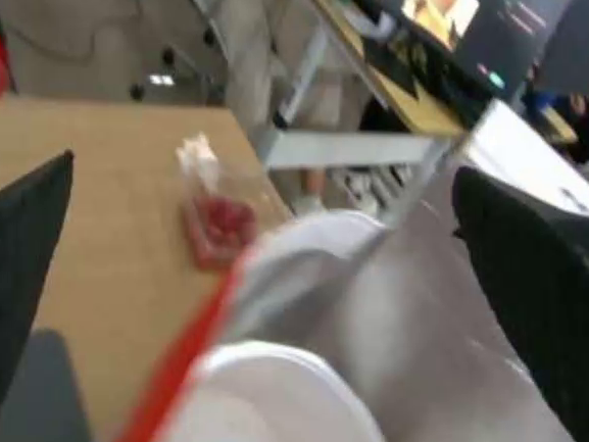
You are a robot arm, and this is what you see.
From where the picture was taken, the spot at column 93, row 117 is about 0.66 m away.
The clamshell tray @ column 213, row 208 appears at a camera distance of 0.64 m.
Looking through the camera, the spot at column 461, row 108 is about 1.43 m away.
